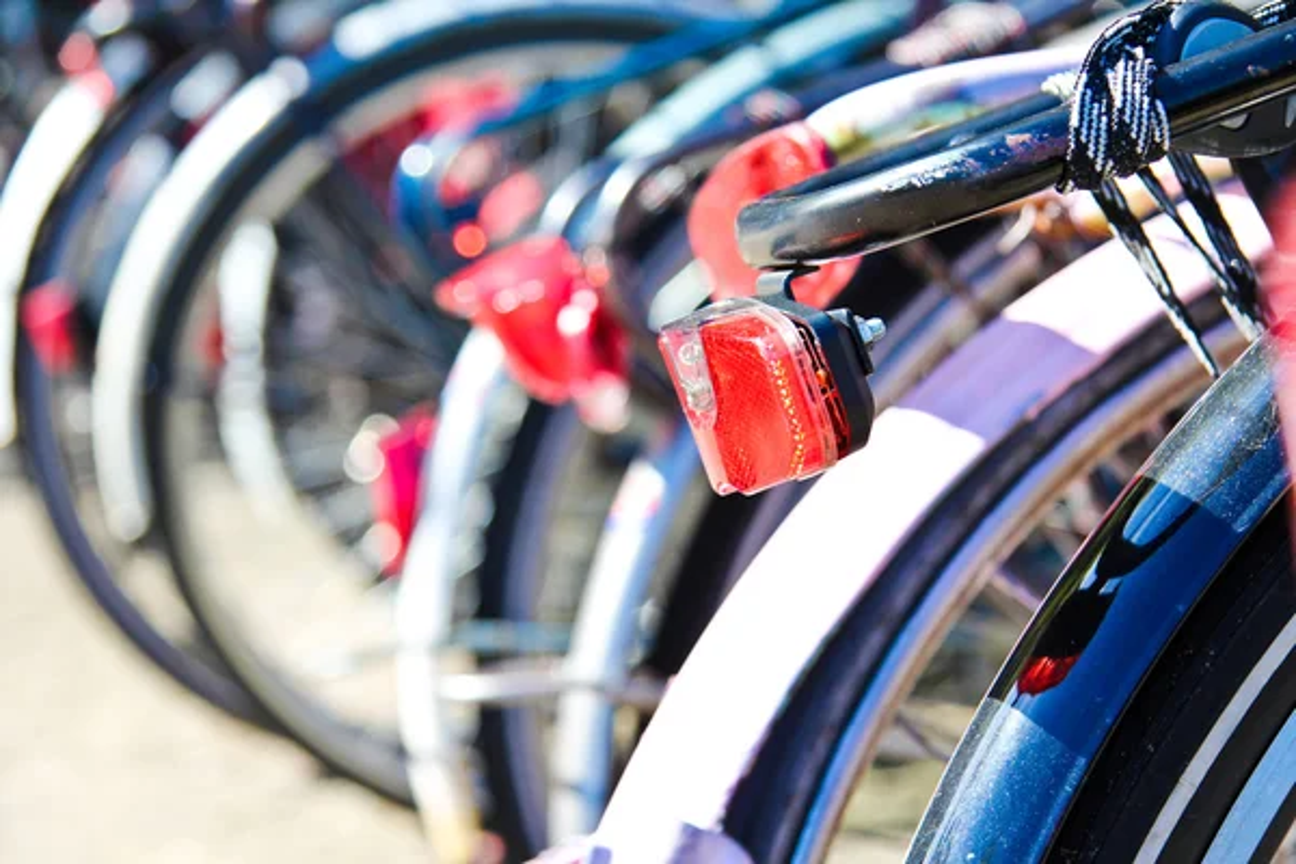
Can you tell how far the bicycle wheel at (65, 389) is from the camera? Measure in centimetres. 220.8 centimetres or so.
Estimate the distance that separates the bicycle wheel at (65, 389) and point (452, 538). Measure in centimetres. Estimated: 67.3 centimetres.
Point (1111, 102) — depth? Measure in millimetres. Looks like 1127 millimetres.
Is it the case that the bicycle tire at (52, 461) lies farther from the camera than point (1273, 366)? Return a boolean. true
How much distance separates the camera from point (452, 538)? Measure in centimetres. About 167.6 centimetres from the camera.
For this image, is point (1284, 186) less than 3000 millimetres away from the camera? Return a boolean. true
